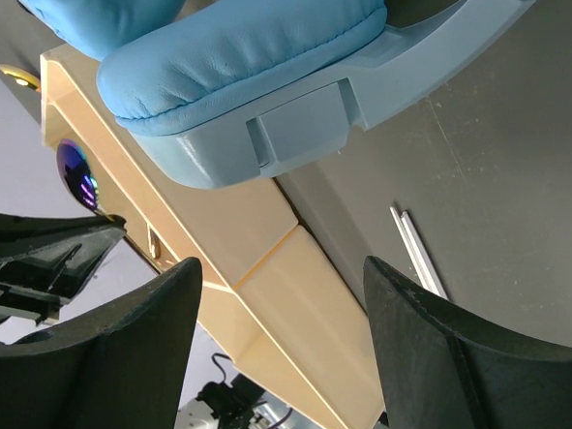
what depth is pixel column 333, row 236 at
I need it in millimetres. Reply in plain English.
Pixel column 333, row 236 is at a depth of 266 millimetres.
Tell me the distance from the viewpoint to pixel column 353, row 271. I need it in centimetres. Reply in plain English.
In camera coordinates, pixel column 353, row 271 has a depth of 27.8 centimetres.
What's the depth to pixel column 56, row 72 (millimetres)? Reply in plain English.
The estimated depth of pixel column 56, row 72 from the camera is 217 millimetres.
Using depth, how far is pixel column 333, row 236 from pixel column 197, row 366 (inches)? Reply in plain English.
Pixel column 197, row 366 lies at a distance from pixel column 333, row 236 of about 34.9 inches.
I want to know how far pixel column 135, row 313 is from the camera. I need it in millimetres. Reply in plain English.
Pixel column 135, row 313 sits 89 millimetres from the camera.
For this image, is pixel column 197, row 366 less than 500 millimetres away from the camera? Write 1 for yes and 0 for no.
0
